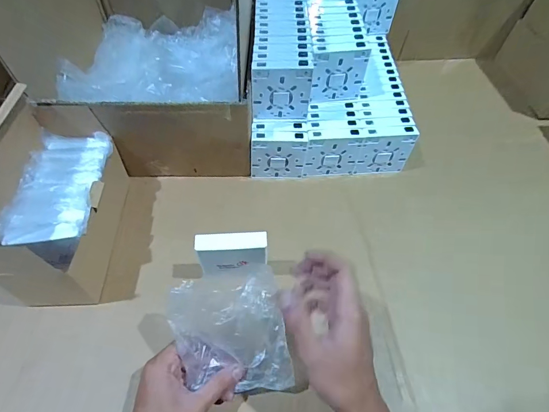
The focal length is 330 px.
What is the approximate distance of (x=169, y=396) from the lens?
31.6 centimetres

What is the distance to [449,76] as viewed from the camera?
74.2 centimetres

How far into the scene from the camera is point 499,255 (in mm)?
572

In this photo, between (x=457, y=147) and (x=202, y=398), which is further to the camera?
(x=457, y=147)

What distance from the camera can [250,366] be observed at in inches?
13.82

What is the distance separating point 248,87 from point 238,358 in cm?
35.6

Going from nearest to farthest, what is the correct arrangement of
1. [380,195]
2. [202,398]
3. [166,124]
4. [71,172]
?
[202,398]
[71,172]
[166,124]
[380,195]

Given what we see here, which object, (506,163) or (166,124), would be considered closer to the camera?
(166,124)

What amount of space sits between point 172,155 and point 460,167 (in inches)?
20.68

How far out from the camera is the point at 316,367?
276 millimetres

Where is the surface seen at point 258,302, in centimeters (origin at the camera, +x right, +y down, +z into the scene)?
(-1.7, 10.0, 34.7)

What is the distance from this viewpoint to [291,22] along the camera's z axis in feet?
1.718

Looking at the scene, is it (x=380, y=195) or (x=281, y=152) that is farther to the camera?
(x=380, y=195)

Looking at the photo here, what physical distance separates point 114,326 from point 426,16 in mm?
810

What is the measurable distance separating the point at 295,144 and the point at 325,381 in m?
0.334

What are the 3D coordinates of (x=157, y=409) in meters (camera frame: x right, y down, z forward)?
(-0.110, 0.190, 0.306)

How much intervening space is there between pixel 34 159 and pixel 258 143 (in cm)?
30.2

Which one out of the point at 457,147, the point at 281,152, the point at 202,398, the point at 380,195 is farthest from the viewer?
the point at 457,147

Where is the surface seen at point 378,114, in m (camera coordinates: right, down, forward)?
(0.166, -0.147, 0.546)

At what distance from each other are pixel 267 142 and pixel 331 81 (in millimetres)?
142

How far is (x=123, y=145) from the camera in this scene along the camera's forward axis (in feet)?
1.625

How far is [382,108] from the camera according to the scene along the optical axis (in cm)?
55.4

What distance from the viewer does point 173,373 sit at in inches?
13.21
